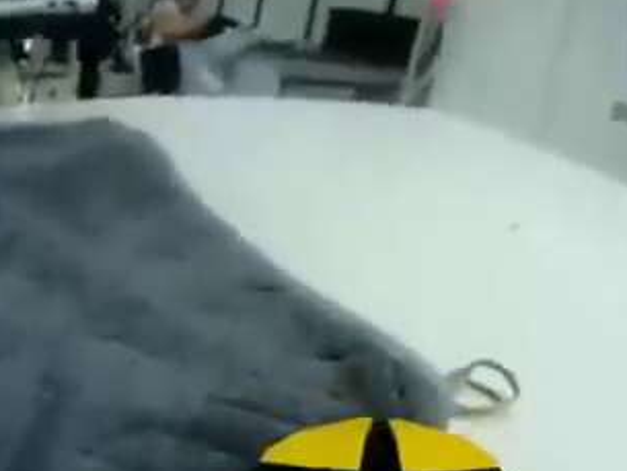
What's the z-distance of the surface at (229, 52) from the camera (cm)?

209.8

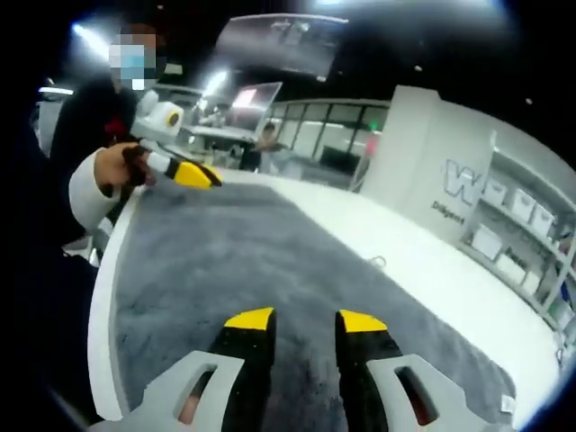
What's the z-distance of the surface at (377, 364) from the camera (cm)?

6.1

